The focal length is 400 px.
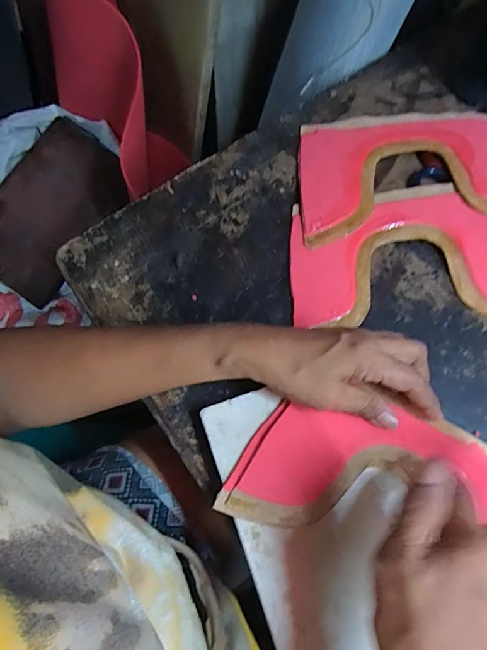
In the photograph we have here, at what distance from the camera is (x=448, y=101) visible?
456 millimetres

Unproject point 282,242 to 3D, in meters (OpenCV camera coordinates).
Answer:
(0.036, -0.075, 0.390)

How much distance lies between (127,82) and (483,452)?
61.2cm

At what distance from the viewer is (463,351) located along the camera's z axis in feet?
1.170

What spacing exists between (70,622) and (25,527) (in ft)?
0.175

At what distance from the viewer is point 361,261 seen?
1.244 ft

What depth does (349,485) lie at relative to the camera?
0.946 ft

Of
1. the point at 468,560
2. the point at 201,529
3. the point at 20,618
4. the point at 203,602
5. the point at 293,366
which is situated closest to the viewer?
the point at 20,618

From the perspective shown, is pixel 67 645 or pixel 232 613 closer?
pixel 67 645

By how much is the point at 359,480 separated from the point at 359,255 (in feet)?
0.651

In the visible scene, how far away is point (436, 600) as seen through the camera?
7.13 inches

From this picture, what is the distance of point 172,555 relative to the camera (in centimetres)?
29.1

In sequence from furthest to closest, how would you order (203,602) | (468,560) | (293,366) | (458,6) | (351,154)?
(458,6) > (351,154) > (203,602) > (293,366) > (468,560)

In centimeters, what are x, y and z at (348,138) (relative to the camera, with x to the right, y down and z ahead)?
(10.4, -18.2, 42.9)

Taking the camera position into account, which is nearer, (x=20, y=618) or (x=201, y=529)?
(x=20, y=618)

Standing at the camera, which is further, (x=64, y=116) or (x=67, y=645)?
(x=64, y=116)

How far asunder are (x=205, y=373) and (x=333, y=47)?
390 mm

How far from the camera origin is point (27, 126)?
685 millimetres

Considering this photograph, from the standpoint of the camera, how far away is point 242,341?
28.6 centimetres

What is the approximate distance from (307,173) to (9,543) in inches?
15.08

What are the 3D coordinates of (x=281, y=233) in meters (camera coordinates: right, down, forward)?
(0.035, -0.084, 0.393)

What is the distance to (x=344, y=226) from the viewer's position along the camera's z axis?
1.272 ft

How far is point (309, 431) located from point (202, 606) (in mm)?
183
